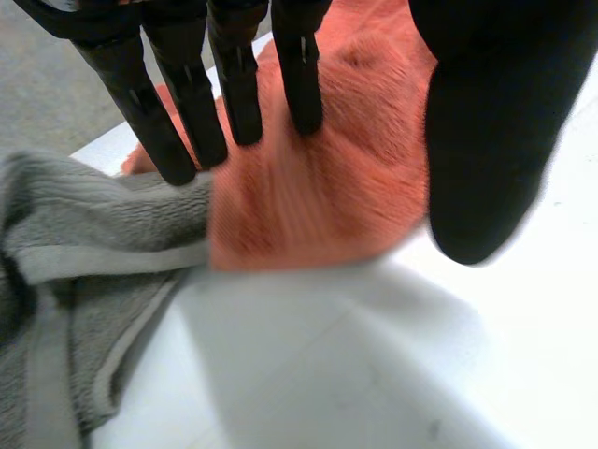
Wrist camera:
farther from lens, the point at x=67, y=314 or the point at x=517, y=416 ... The point at x=67, y=314.
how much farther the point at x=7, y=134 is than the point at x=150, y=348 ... 32.3 centimeters.
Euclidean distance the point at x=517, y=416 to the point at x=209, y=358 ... 11.6 centimeters.
